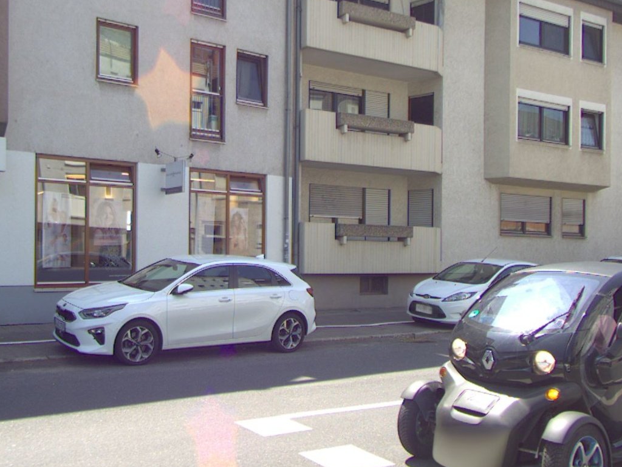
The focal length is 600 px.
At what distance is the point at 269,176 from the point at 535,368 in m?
11.3

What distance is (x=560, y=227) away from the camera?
21856mm

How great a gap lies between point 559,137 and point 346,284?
927 centimetres

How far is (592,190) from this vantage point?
895 inches

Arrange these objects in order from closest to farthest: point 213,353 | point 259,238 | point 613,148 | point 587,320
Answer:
1. point 587,320
2. point 213,353
3. point 259,238
4. point 613,148

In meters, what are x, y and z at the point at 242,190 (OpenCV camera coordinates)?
(-1.70, -1.00, 14.53)

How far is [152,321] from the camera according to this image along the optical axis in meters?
8.17

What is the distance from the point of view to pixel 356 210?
18.1m

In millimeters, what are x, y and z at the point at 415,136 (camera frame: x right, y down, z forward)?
(2819, -2590, 17466)

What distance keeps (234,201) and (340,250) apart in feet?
11.5

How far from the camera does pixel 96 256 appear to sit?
15149mm

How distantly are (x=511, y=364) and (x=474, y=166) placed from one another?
52.2 feet

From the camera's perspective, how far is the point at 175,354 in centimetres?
884

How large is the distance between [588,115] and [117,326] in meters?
19.2

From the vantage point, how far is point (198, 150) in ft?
44.7

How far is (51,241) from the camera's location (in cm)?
1159

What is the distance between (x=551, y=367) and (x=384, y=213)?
48.6 ft

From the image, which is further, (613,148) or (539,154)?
(613,148)

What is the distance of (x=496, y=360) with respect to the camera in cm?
409

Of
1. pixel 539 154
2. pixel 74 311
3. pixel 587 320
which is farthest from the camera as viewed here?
pixel 539 154

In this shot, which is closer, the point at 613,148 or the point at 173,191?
the point at 173,191

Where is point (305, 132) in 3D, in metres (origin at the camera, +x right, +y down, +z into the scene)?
(-0.20, -2.43, 15.27)
